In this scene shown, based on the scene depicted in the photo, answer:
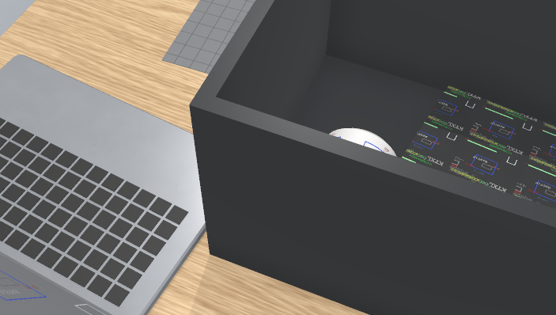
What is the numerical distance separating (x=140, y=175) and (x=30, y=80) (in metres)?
0.18

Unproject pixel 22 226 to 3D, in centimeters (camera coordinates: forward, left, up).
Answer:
(65.3, 24.1, -6.5)

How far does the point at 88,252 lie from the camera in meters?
0.64

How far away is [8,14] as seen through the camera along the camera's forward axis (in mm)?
895

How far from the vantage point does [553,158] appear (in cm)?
66.5

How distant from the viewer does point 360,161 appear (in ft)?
1.47

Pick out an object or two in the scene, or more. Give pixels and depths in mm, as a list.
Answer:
- laptop [66,209]: 666 mm

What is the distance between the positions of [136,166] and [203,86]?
239mm

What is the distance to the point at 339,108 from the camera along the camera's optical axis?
0.76 meters

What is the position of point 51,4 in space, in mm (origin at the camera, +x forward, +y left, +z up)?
(849, 279, 189)

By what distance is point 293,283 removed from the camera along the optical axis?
0.63 metres

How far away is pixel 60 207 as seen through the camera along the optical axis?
26.25 inches

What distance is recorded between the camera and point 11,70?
76.9 cm

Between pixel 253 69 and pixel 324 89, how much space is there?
239 mm

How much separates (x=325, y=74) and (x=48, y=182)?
0.32 metres
